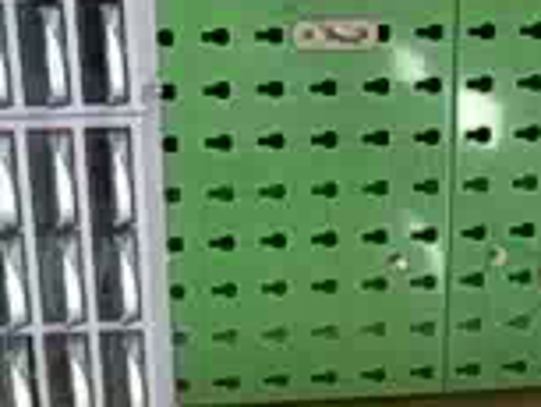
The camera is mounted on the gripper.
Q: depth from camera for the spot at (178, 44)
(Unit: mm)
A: 776 millimeters
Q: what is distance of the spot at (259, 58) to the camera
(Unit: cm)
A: 78.4 centimeters
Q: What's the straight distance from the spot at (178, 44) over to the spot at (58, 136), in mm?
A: 204 millimeters
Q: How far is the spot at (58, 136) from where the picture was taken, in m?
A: 0.622 meters
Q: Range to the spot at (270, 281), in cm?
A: 86.4 centimeters
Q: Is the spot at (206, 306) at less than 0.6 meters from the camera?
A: no
